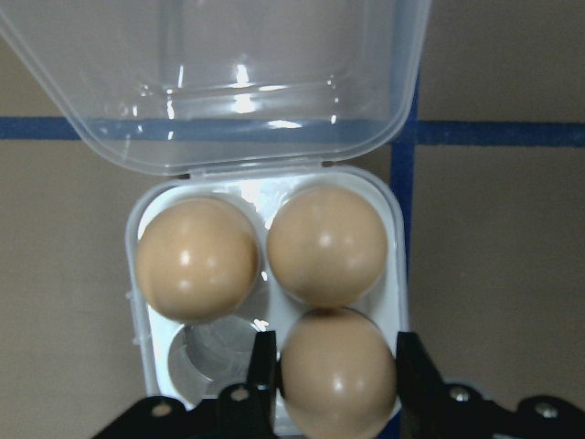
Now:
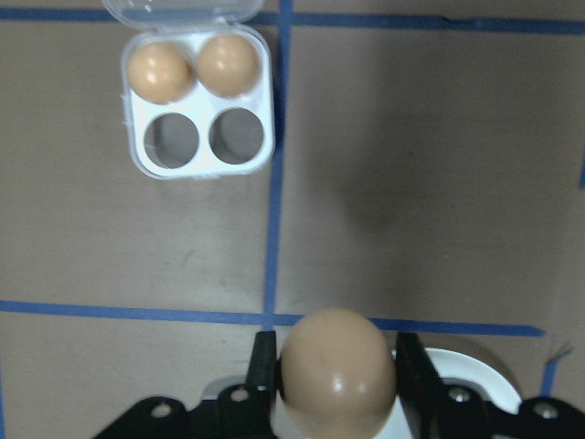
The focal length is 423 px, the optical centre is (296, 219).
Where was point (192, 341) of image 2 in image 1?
out of view
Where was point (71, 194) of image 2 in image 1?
[47, 423]
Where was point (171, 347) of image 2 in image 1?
out of view
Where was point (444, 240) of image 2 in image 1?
out of view
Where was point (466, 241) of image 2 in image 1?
out of view
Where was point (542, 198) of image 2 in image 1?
out of view
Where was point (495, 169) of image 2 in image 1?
out of view
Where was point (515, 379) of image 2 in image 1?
out of view
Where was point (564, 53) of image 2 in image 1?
out of view
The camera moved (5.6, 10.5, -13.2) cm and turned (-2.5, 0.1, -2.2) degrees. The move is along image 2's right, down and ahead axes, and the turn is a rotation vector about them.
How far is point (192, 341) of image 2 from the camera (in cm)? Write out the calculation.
Match in image 1: out of view, so can't triangulate
Depth: about 35.8 cm
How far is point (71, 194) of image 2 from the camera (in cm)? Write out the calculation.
Match in image 1: (47, 423)
Lens distortion: small
Without the rotation = (47, 423) rotated by (2.5, -0.1, 2.2) degrees = (44, 391)
Disparity in y = 391 - 194 = 197 px
Pixels from centre = 391 - 219 = 172 px
Depth = (focal length * move down - pixels from centre * move ahead) / disparity = (423 * 10.5 - 172 * (-13.2)) / 197 = (4441.5 - (-2270.4)) / 197 = 6711.9 / 197 = 34.1 cm
